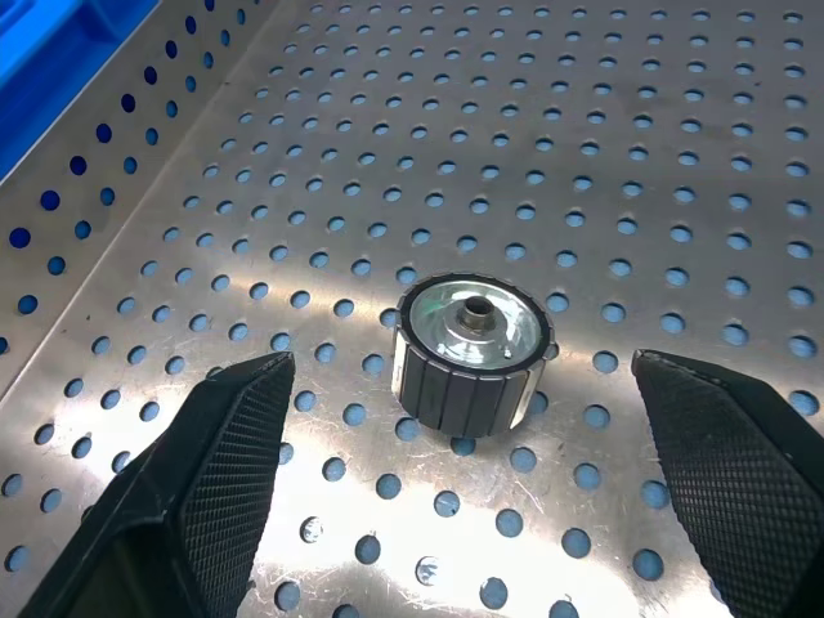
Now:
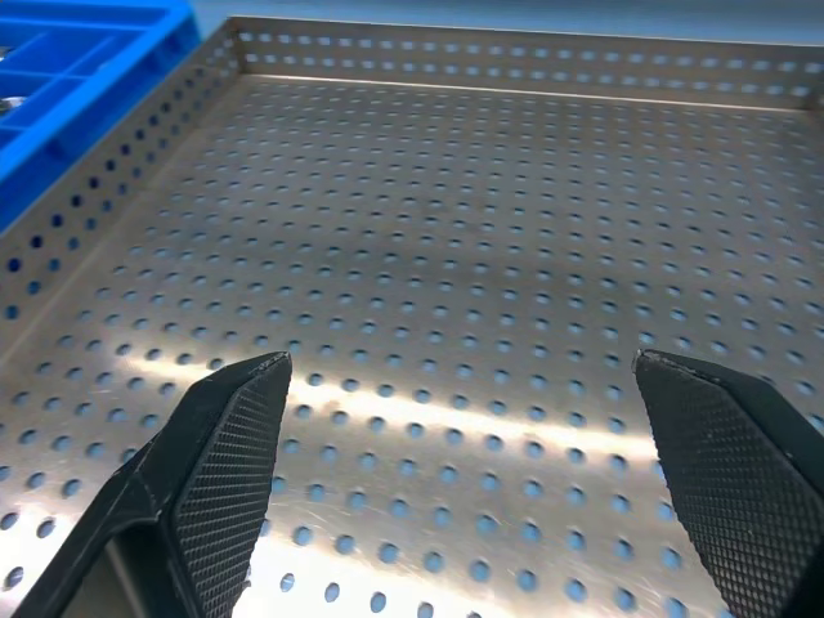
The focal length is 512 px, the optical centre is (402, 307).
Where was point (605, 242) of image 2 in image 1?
out of view
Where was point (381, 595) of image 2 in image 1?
out of view
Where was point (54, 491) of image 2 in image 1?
hidden
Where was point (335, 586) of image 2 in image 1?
out of view
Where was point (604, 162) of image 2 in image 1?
out of view
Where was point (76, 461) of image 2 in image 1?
hidden
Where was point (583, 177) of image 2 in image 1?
out of view
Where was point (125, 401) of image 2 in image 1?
hidden
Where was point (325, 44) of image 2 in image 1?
out of view
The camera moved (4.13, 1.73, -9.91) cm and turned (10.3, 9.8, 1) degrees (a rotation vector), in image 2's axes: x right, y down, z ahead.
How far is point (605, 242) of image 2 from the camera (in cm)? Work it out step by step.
In image 1: out of view, so can't triangulate
Depth ≈ 30.9 cm
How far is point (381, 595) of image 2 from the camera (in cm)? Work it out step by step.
In image 1: out of view, so can't triangulate
Depth ≈ 18.8 cm
